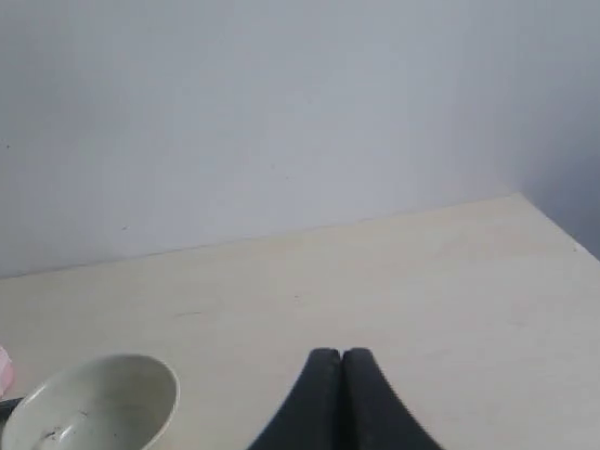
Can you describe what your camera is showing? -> A pale wooden surface against a plain, light wall, with a whitish round container at the lower left, part of something pink at the left edge, and dark gripper fingers at the bottom.
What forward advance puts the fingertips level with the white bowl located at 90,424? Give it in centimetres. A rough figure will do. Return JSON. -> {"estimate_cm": 27}
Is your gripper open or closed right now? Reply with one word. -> Closed
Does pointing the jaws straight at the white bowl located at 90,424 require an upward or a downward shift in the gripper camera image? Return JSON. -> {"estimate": "down"}
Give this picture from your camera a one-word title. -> Tabletop
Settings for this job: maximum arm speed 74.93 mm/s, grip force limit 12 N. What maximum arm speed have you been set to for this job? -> My maximum arm speed is set to 74.93 mm/s.
